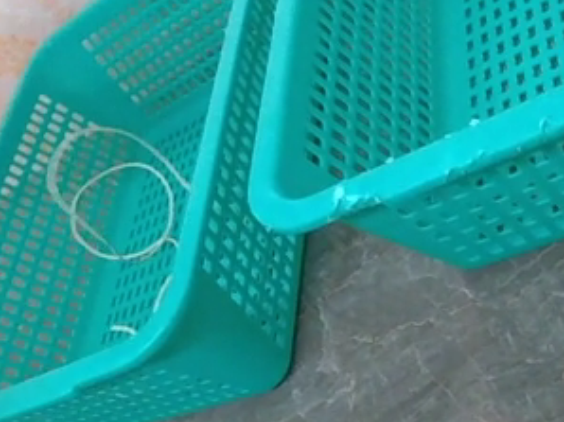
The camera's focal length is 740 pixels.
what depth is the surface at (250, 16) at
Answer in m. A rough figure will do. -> 0.40
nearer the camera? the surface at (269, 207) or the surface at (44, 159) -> surface at (269, 207)
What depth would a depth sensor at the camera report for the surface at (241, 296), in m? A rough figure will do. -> 0.34
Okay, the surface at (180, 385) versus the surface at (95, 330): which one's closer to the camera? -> surface at (180, 385)
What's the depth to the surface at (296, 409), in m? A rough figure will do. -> 0.36
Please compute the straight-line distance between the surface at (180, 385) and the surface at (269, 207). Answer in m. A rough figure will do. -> 0.12
